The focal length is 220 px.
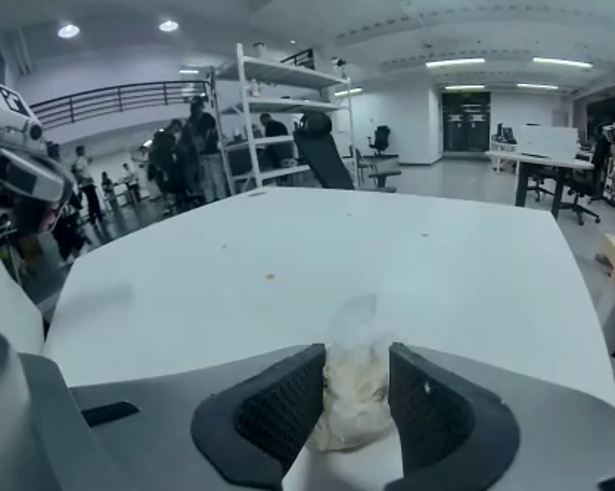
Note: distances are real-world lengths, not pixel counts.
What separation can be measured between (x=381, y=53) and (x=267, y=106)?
11.746 feet

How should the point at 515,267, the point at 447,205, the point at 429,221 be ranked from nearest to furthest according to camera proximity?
the point at 515,267
the point at 429,221
the point at 447,205

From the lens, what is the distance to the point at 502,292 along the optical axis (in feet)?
0.44

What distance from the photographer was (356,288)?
0.19m

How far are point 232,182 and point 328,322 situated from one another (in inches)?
110.08

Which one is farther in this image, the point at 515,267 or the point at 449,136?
the point at 449,136

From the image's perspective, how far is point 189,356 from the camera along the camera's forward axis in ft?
0.50

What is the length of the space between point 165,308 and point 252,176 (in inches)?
91.80

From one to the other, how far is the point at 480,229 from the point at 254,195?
59.0 cm

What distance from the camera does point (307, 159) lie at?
121.0 centimetres

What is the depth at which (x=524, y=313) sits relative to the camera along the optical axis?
4.33 inches

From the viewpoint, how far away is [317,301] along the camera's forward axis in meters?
0.18

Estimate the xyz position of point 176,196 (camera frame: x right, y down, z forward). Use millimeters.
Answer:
(-2174, -772, 3499)

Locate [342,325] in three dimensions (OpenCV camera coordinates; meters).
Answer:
(0.024, 0.057, 0.154)

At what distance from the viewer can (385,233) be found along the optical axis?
0.906 ft

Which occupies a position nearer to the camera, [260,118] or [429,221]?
[429,221]

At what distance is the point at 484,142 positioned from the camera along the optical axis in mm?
4676

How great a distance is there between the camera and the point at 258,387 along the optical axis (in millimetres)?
72

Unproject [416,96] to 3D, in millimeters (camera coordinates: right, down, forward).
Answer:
(2834, -4153, 4920)

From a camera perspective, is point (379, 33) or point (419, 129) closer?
point (379, 33)

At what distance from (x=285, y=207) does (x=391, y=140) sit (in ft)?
21.59

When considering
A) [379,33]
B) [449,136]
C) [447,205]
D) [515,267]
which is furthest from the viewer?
[449,136]

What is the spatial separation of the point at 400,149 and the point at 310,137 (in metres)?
5.66
